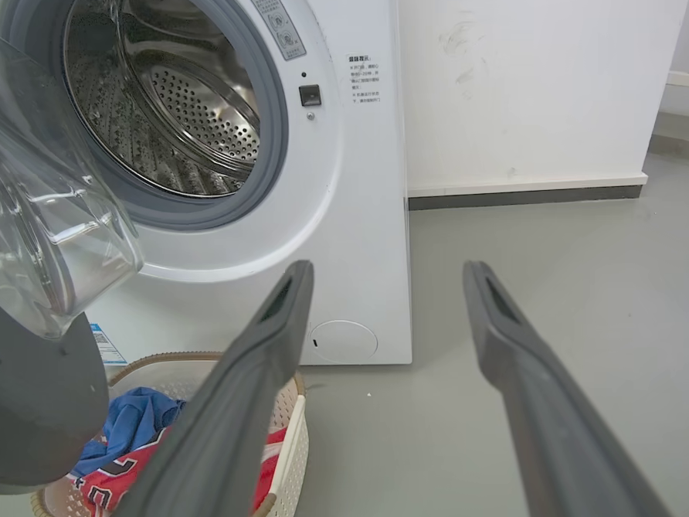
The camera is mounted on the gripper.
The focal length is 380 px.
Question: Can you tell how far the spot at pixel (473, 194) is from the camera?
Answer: 1093 mm

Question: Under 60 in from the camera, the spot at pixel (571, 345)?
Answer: yes

